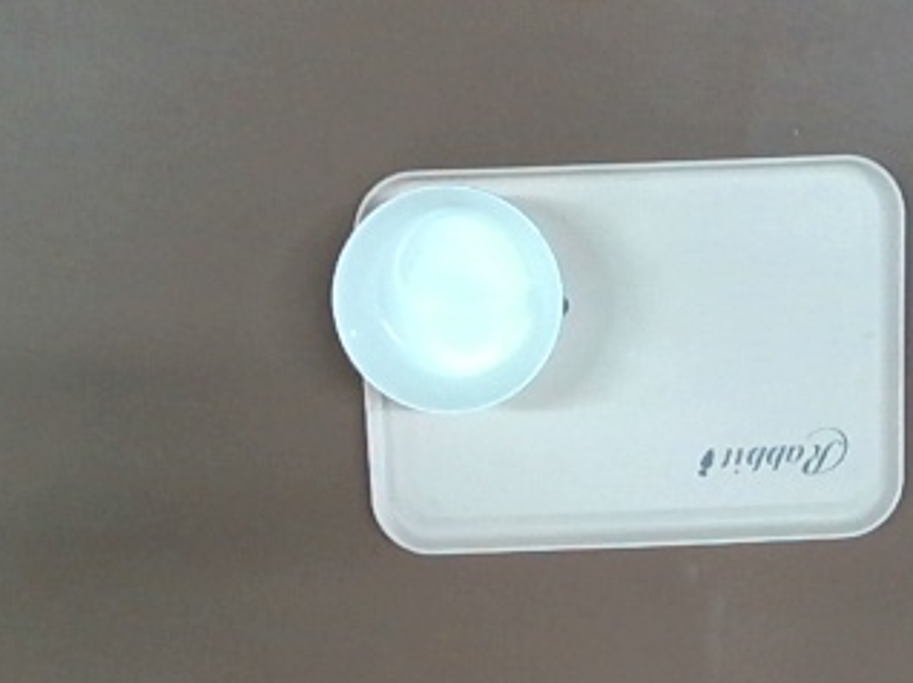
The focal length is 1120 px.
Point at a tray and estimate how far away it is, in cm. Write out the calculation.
Pixel: (768, 351)
Edges: (629, 167), (643, 545)
Size in the image = √((643 − 629)² + (545 − 167)²) = 378 px
True size ≈ 21.9 cm
Depth = focal length × true size / size in the image = 1120 × 21.9 / 378 = 64.9 cm
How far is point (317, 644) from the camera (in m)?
0.657
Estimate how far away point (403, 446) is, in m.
0.640
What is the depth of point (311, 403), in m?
0.638
